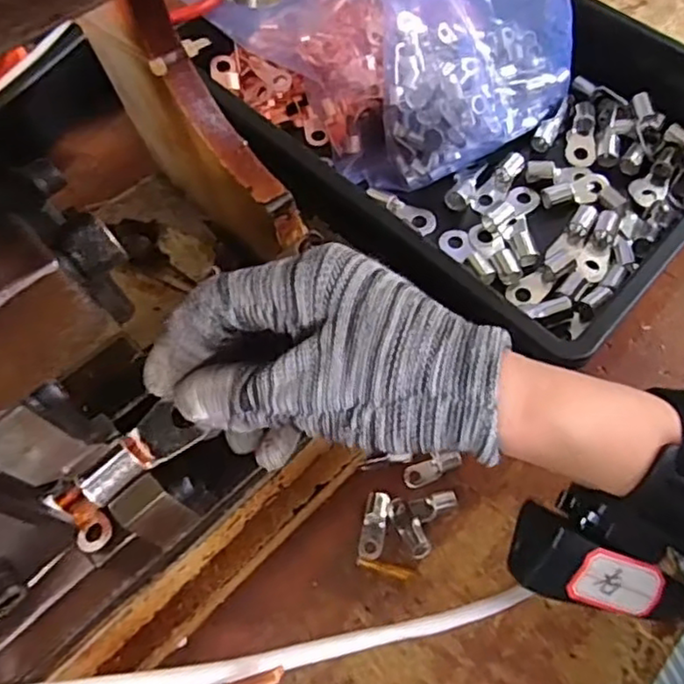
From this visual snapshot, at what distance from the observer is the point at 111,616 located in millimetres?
268

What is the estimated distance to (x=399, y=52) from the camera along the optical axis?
0.417 metres

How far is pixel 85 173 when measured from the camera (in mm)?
480

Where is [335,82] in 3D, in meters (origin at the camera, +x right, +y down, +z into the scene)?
(-0.004, -0.187, 0.452)

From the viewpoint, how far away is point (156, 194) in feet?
1.473

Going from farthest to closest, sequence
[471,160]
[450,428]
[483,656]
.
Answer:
[471,160] > [483,656] > [450,428]

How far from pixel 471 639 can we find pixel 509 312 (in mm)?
163

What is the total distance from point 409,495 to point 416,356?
0.168 metres

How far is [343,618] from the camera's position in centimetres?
33.4

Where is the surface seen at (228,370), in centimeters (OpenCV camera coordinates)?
(-3.9, 0.9, 23.8)

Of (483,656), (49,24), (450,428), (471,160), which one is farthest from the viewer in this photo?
(471,160)

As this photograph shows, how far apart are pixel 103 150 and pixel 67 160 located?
2.5 cm

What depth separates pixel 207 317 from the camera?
0.780 feet

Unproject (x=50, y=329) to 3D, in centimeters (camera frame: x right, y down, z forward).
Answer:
(-6.1, -0.4, 14.8)

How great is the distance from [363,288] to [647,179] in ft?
1.017

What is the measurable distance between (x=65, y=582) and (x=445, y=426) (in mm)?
136

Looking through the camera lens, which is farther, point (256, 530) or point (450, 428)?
point (256, 530)

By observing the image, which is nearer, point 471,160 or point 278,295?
point 278,295

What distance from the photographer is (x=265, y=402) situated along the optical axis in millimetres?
228

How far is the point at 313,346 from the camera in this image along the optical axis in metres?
0.219

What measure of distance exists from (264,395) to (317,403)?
21 millimetres

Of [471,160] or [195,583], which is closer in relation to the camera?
[195,583]

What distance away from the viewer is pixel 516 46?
42.8cm
